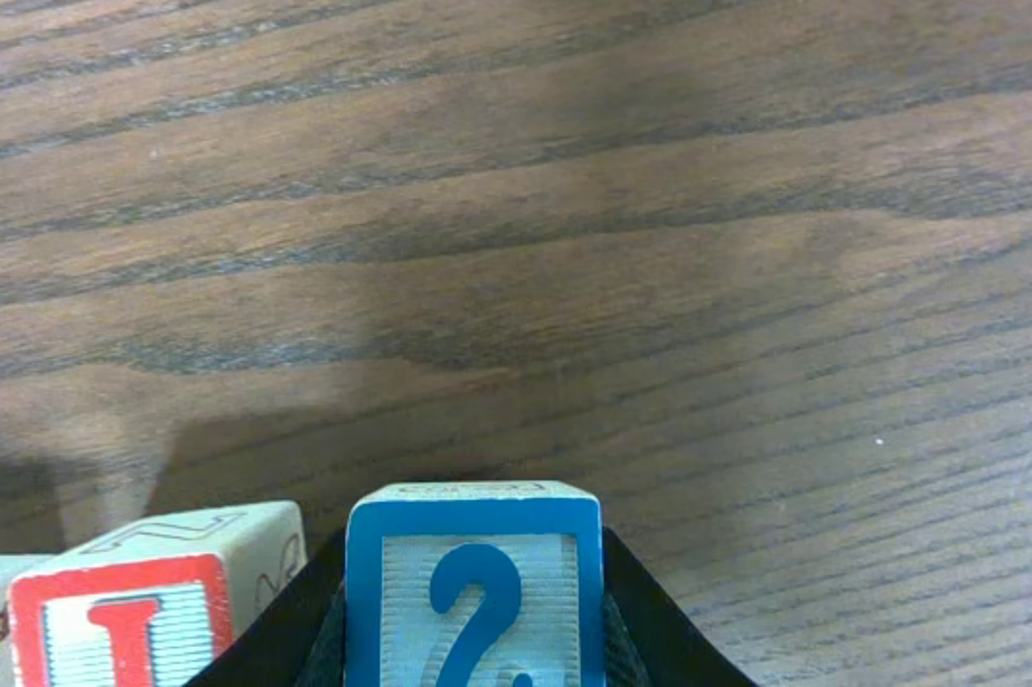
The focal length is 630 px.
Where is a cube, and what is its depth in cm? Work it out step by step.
Position in the image: (471, 552)
Endpoints: (346, 583), (602, 583)
Size in the image = 602 - 346 = 256 px
True size ≈ 3.0 cm
Distance = focal length · true size / size in the image = 630 · 3.0 / 256 = 7.4 cm
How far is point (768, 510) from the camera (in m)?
0.106
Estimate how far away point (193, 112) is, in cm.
11.3
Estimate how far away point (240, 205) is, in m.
0.112
